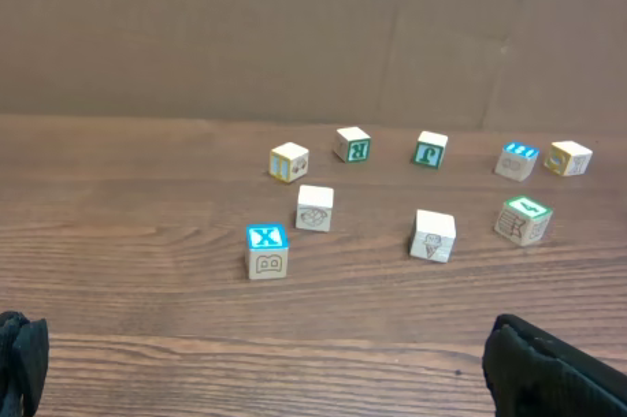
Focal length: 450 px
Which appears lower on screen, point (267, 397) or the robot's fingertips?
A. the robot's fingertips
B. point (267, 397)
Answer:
B
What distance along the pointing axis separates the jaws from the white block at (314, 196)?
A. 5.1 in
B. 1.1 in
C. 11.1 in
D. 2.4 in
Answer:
C
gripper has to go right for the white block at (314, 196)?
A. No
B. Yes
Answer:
B
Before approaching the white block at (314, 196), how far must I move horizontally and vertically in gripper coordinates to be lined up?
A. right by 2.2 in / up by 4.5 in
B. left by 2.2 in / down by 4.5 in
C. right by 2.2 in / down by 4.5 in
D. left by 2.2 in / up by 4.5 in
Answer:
C
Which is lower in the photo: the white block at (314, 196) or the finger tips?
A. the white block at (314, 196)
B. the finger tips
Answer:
B
